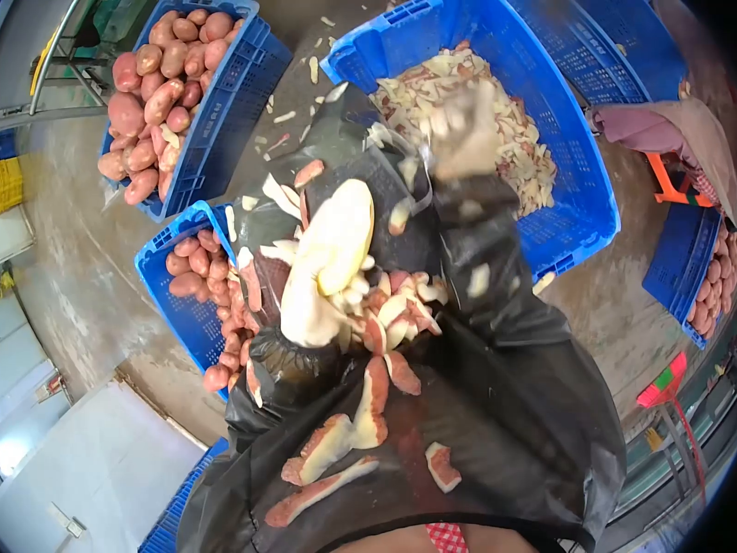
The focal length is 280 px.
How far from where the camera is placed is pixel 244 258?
0.382 meters

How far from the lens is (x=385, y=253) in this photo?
0.332 meters

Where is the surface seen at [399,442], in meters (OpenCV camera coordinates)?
(0.029, 0.138, 0.205)

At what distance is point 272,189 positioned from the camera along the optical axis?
37.0 centimetres

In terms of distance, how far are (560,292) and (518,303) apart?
2.069 ft

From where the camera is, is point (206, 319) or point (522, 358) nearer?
point (522, 358)

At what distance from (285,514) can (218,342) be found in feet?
2.597

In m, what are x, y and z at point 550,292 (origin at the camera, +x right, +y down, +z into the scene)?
(0.587, 0.052, 0.770)

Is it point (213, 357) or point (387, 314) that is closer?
point (387, 314)

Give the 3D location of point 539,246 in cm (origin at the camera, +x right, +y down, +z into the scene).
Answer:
(38.0, -6.4, 53.9)

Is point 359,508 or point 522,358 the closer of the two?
point 359,508

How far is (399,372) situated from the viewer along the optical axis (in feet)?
0.901

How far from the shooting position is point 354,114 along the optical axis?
326mm

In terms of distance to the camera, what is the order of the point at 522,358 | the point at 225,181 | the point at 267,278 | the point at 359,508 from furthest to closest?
the point at 225,181 → the point at 267,278 → the point at 522,358 → the point at 359,508

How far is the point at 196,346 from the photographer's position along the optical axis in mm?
737

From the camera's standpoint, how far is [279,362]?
26.4 cm

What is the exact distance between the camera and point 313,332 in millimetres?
282

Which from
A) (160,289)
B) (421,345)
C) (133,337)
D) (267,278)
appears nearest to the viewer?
(421,345)

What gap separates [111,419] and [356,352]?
2188 millimetres

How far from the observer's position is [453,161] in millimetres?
269

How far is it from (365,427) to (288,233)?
0.897 ft

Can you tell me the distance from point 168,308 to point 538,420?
0.900 m

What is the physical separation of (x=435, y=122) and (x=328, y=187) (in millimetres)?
141
